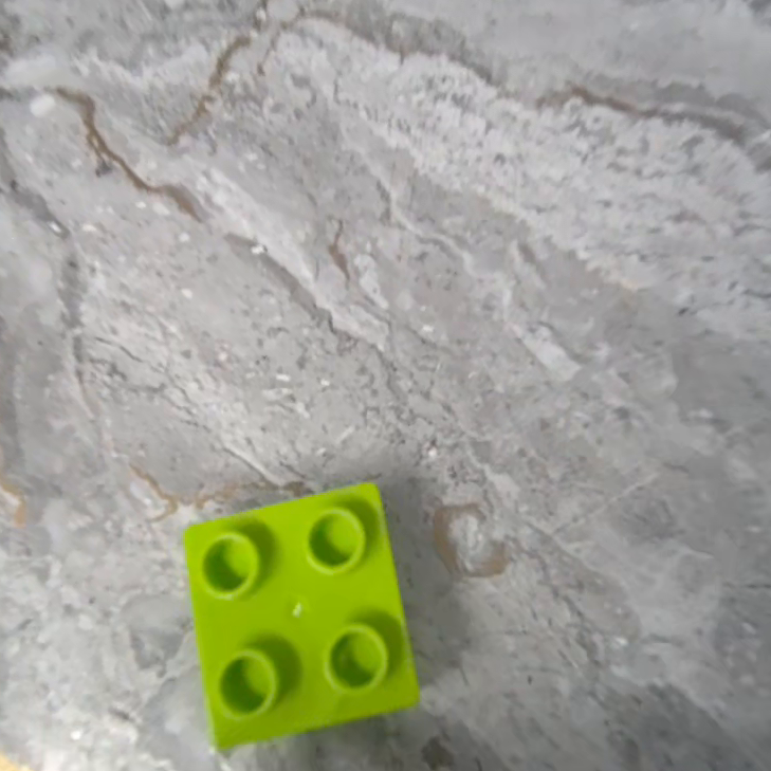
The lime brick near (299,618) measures 3.0 cm across.
